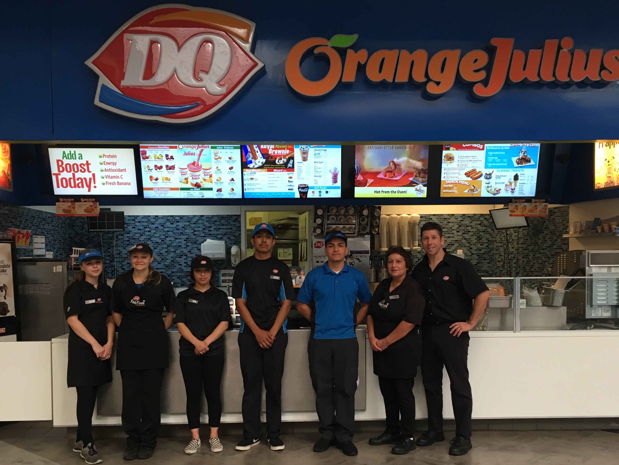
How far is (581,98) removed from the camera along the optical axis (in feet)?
13.3

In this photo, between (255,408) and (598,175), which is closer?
(255,408)

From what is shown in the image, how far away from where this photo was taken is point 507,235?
23.4ft

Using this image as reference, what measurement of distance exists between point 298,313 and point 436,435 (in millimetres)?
1637

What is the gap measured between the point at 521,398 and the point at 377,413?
3.69 feet

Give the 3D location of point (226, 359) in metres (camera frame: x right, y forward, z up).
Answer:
(-0.64, 3.95, -0.97)

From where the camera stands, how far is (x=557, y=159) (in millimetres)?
6166

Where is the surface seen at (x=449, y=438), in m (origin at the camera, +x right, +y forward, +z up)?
(1.08, 3.98, -1.58)

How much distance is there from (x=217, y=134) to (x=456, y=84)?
74.4 inches

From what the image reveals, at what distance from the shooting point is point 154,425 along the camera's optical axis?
143 inches

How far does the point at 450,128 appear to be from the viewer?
4.05 metres

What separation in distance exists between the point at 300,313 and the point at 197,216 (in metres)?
3.39

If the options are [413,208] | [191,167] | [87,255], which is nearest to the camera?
[87,255]

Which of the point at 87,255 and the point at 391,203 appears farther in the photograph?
the point at 391,203

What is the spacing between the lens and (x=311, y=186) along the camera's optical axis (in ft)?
19.3

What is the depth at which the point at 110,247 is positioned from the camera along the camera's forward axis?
698 cm

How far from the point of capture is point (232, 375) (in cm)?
395

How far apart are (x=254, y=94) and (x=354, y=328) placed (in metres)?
1.95

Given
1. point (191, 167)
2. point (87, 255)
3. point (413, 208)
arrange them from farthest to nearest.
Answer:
point (413, 208) > point (191, 167) > point (87, 255)

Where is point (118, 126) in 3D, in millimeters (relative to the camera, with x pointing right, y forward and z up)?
(-1468, 3919, 810)

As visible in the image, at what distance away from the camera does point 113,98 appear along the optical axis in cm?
384

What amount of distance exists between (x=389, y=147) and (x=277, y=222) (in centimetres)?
181

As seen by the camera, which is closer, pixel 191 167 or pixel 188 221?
pixel 191 167
